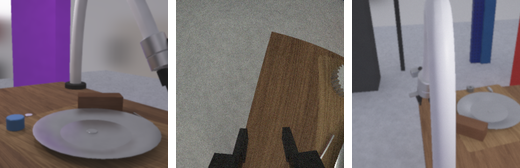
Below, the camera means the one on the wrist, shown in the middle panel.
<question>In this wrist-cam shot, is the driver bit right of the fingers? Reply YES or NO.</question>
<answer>YES</answer>
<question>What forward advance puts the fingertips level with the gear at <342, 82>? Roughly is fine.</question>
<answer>6 centimetres</answer>
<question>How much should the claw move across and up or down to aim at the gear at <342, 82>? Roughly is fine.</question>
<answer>Right by 12 centimetres / up by 4 centimetres</answer>
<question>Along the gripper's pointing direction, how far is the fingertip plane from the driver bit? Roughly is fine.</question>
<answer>3 centimetres</answer>
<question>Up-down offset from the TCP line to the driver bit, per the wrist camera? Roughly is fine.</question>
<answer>Down by 5 centimetres</answer>
